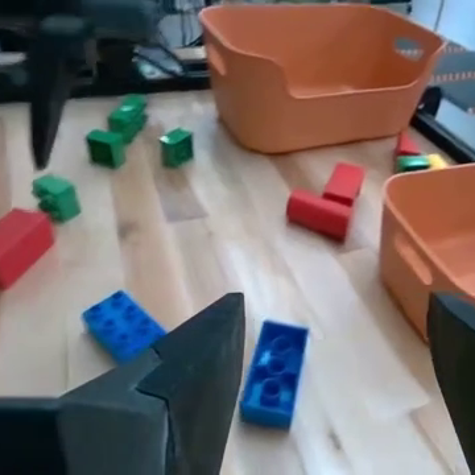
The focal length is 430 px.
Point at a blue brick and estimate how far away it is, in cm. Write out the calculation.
Pixel: (276, 370)
Endpoints: (263, 427), (283, 323)
Apparent size = sqrt((283 - 263)^2 + (427 - 323)^2) = 106 px
Real size: about 6.7 cm
Depth = focal length * real size / apparent size = 430 * 6.7 / 106 = 27.2 cm
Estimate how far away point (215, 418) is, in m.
0.080
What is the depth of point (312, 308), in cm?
33.8
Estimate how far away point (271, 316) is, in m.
0.329
